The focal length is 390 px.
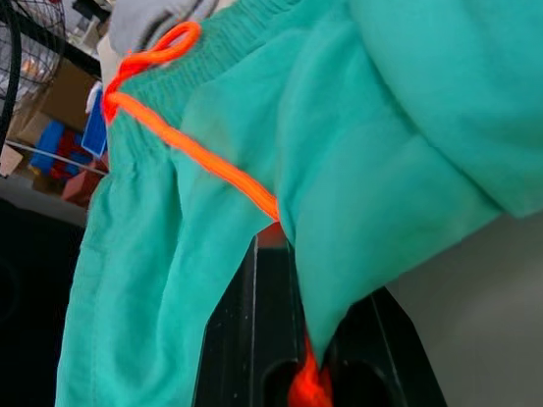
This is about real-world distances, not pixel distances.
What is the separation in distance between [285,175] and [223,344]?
36 mm

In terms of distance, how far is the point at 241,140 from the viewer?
4.50 inches

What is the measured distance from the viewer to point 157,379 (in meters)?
0.117

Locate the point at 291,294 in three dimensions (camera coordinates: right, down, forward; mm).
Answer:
(3, 15, 64)

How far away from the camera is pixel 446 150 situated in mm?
62

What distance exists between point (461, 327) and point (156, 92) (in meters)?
0.134

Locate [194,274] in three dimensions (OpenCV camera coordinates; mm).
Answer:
(-23, 21, 114)

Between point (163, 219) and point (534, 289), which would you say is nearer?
point (534, 289)

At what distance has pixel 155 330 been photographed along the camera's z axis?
124 mm

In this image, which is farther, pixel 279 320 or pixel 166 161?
pixel 166 161

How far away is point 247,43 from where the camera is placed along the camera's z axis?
0.136 meters

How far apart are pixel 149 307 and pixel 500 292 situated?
0.103 meters

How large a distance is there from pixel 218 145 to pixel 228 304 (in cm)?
6.4

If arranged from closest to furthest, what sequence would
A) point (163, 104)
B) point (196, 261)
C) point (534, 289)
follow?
point (534, 289)
point (196, 261)
point (163, 104)

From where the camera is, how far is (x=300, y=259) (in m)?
0.069

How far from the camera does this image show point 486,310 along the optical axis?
0.090 meters

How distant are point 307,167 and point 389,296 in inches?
1.12

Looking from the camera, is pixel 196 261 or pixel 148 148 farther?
pixel 148 148

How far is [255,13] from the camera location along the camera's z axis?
134 mm

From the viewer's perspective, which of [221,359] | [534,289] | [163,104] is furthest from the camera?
[163,104]

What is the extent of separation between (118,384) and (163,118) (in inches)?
3.69

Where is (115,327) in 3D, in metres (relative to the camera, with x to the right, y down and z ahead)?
(-0.052, 0.041, 0.129)

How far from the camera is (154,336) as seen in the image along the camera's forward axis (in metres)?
0.124
